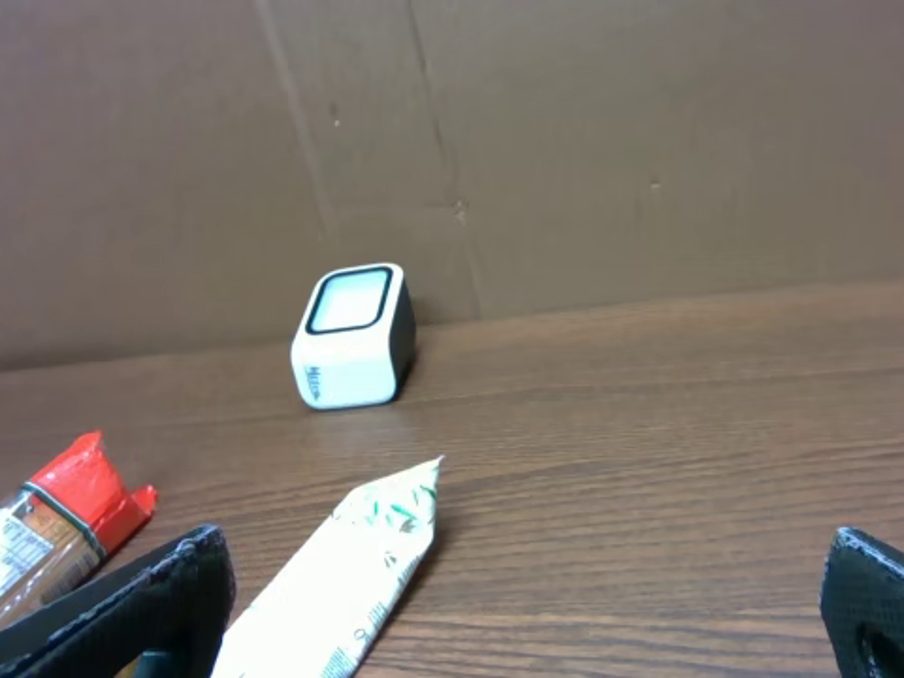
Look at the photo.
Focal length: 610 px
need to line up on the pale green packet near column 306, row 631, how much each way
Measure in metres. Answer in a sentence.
Aligning the claw with the pale green packet in the end effector's frame takes 0.101 metres to the left and 0.169 metres down.

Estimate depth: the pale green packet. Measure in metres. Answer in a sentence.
In this image, the depth of the pale green packet is roughly 0.280 metres.

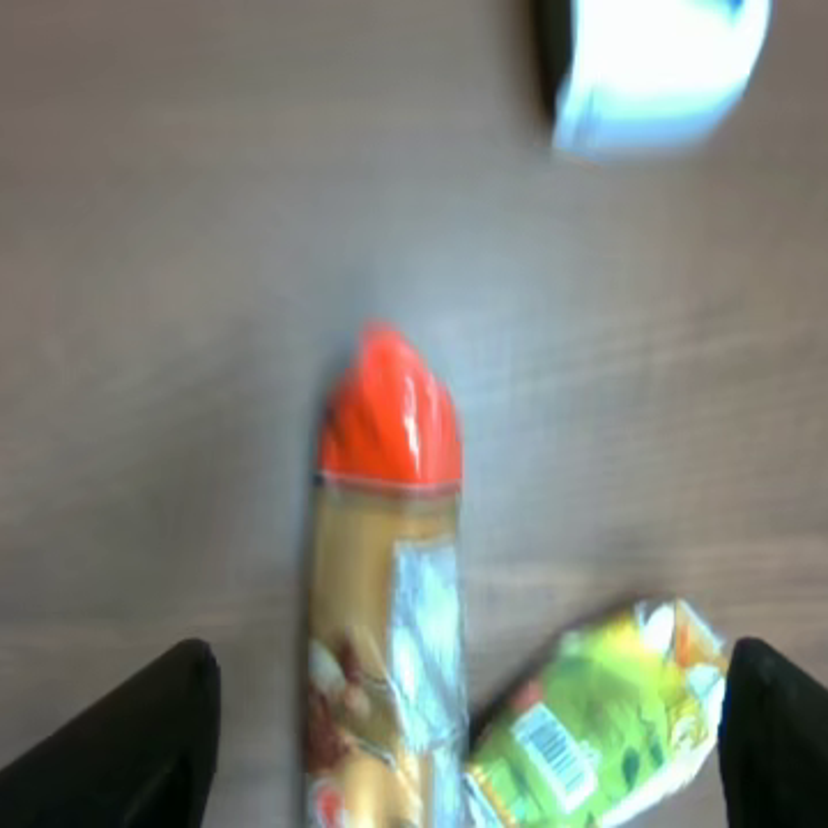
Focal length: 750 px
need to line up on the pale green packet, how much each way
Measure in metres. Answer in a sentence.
Aligning the claw with the pale green packet in the end effector's frame takes 0.061 metres to the right and 0.198 metres down.

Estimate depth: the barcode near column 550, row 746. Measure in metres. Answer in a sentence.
In this image, the depth of the barcode near column 550, row 746 is roughly 0.320 metres.

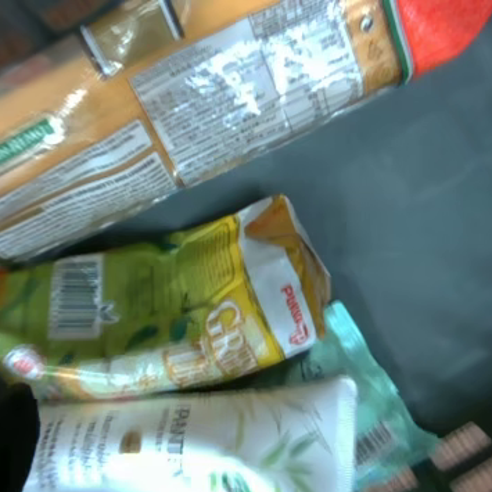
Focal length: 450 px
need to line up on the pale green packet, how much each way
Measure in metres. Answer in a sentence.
Aligning the claw with the pale green packet in the end effector's frame takes 0.062 metres to the right and 0.096 metres down.

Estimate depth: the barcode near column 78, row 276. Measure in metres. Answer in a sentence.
In this image, the depth of the barcode near column 78, row 276 is roughly 0.183 metres.

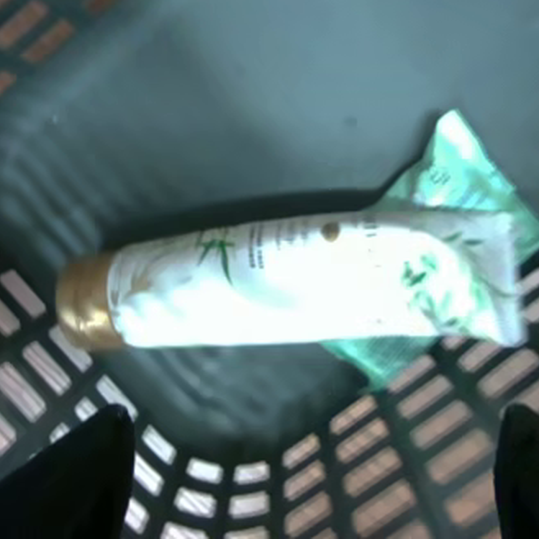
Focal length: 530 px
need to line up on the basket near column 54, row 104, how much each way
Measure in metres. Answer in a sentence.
Aligning the claw with the basket in the end effector's frame takes 0.126 metres to the left and 0.019 metres up.

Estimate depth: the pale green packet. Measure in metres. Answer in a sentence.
In this image, the depth of the pale green packet is roughly 0.269 metres.

